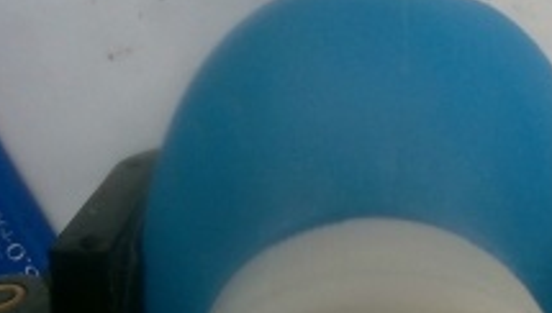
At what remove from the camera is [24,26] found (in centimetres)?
21.8

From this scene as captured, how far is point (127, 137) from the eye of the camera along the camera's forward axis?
0.23m

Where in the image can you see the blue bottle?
(368, 134)

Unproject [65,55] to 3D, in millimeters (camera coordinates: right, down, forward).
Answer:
(-84, -40, 221)

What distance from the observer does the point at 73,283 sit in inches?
2.90

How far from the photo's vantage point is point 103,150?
0.23 m

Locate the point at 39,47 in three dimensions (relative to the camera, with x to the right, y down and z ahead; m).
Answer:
(-0.094, -0.043, 0.220)

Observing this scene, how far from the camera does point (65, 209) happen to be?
0.24 meters

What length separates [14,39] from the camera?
0.22 meters

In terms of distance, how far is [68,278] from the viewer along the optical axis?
0.07m

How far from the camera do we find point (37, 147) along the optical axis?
0.23 m
